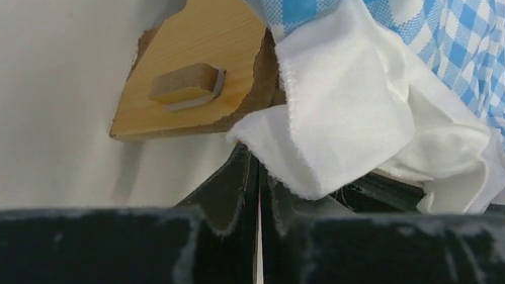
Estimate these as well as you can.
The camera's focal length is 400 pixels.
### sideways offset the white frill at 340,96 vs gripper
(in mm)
22 mm right

